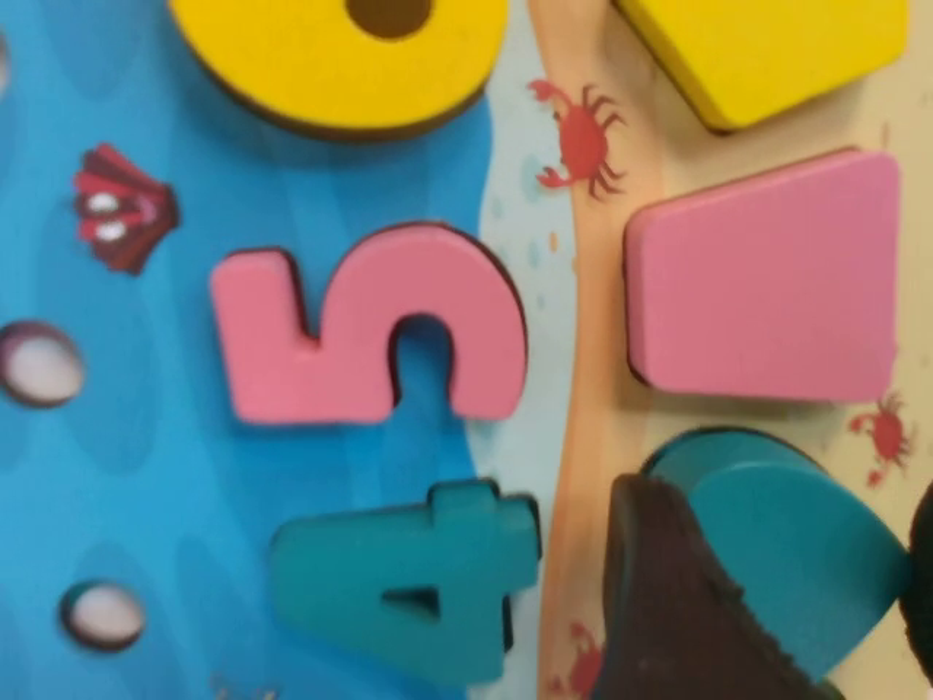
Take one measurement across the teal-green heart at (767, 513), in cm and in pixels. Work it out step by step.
Real size ≈ 3.5 cm
Edge pixels: (692, 432), (873, 628)
Apparent size = √((873 − 692)² + (628 − 432)²) = 267 px
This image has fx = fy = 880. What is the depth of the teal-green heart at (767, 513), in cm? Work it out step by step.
Depth = focal length × real size ÷ apparent size = 880 × 3.5 ÷ 267 = 11.5 cm
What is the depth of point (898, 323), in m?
0.120
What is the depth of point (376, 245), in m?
0.105
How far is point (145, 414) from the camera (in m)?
0.117
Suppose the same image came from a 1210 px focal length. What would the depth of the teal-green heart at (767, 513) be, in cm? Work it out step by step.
Depth = focal length × real size ÷ apparent size = 1210 × 3.5 ÷ 267 = 15.9 cm
